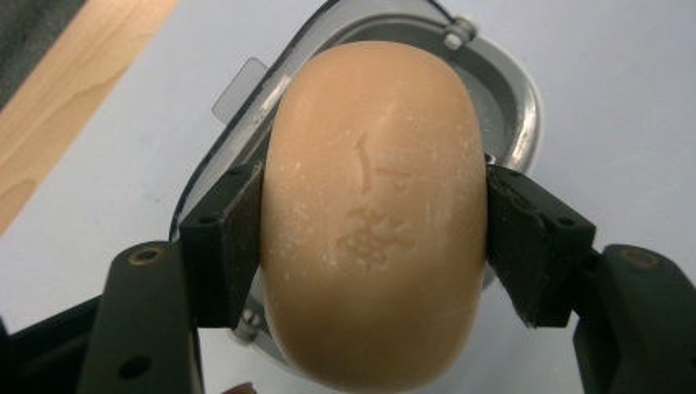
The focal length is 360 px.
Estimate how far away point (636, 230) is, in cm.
15.7
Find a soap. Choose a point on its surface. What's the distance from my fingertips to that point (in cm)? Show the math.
Where the fingertips would meet: at (363, 181), depth ≈ 10.8 cm
Soap: at (373, 201), depth ≈ 7.5 cm
Ahead = object depth − fingertip depth = 7.5 − 10.8 = -3.3 cm
Right of the fingertips ≈ 0.1 cm
Down from the fingertips ≈ 0.5 cm
Total distance = √(ahead² + right² + down²) = √((-3.3)² + 0.1² + 0.5²) = 3.3 cm
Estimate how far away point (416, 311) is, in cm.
7.8
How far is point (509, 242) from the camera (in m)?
0.08
